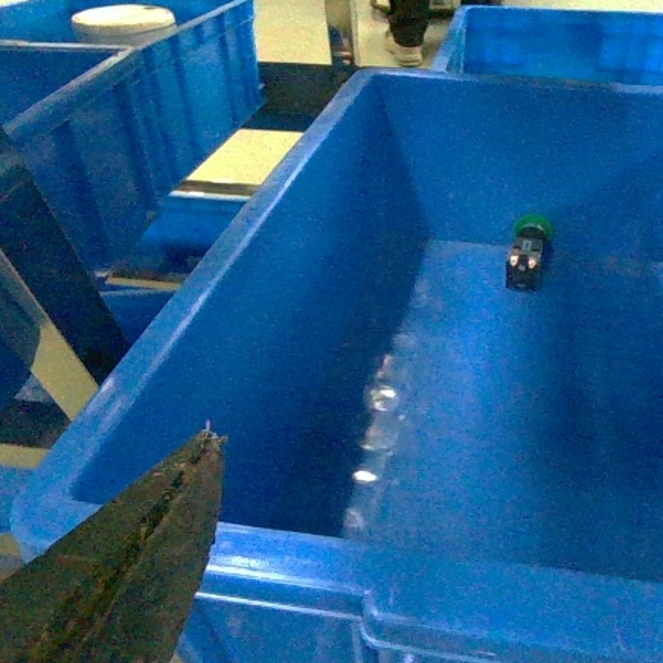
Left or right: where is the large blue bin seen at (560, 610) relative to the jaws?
right
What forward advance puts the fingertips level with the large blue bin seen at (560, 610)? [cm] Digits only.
2.5
